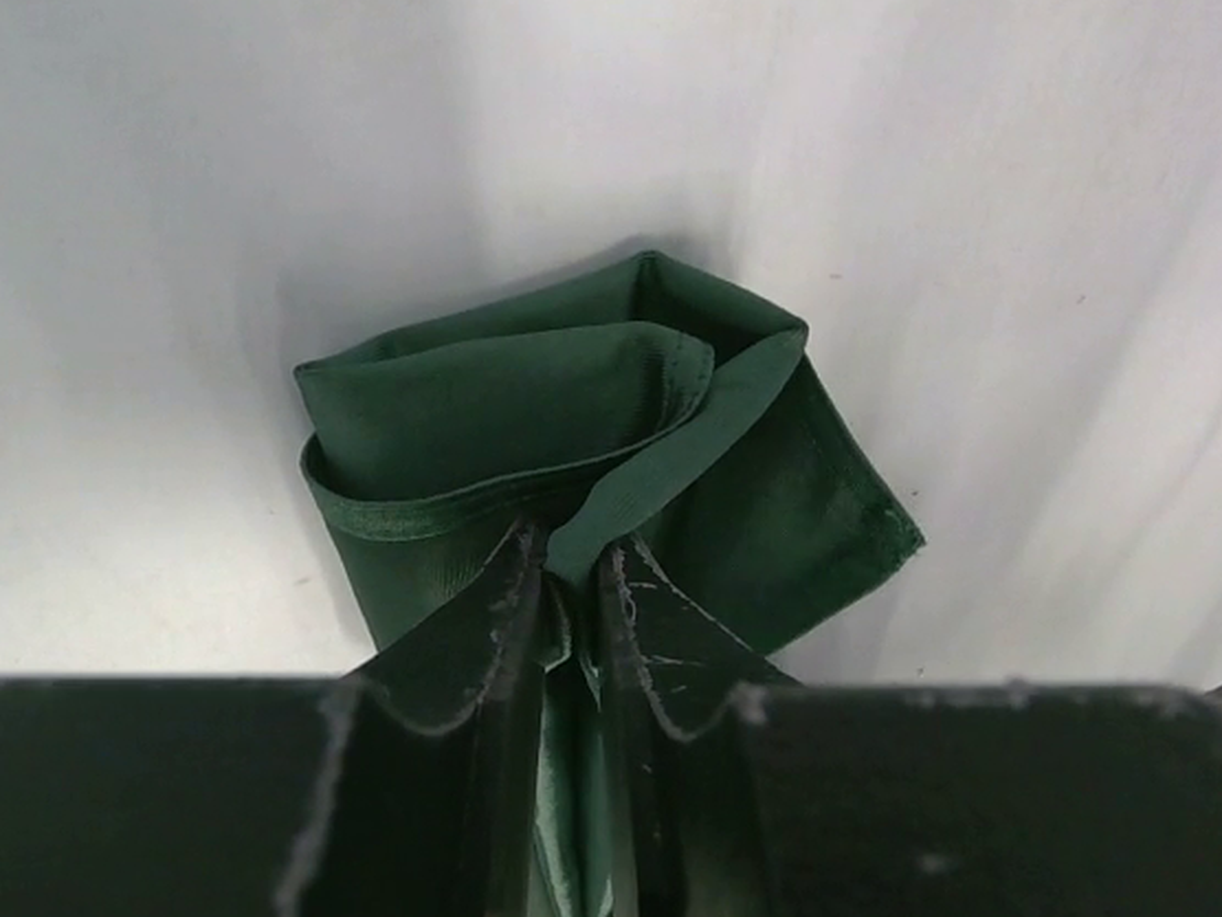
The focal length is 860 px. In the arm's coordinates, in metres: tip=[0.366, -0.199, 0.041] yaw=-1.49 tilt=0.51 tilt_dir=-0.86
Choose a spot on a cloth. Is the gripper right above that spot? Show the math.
Cloth: pixel (528, 412)
Spot straight below the gripper: (557, 525)
Gap right in the picture ~ -0.001 m
Gap up in the picture ~ 0.019 m
Picture right, in the arm's axes = (cos(yaw), sin(yaw)) = (cos(-1.49), sin(-1.49)) = (0.081, -0.997)
Picture up, in the arm's axes = (-sin(yaw), cos(yaw)) = (0.997, 0.081)
Move = gap right * picture right + gap up * picture up = -0.001 * (0.081, -0.997) + 0.019 * (0.997, 0.081) = (0.019, 0.003) m
Target = tip + move = (0.366, -0.199) + (0.019, 0.003) = (0.385, -0.196) m
Distance to move = sqrt(0.019**2 + 0.003**2) = 0.019 m
Lined up (within 0.02 m)? 0.019 < 0.02, so yes
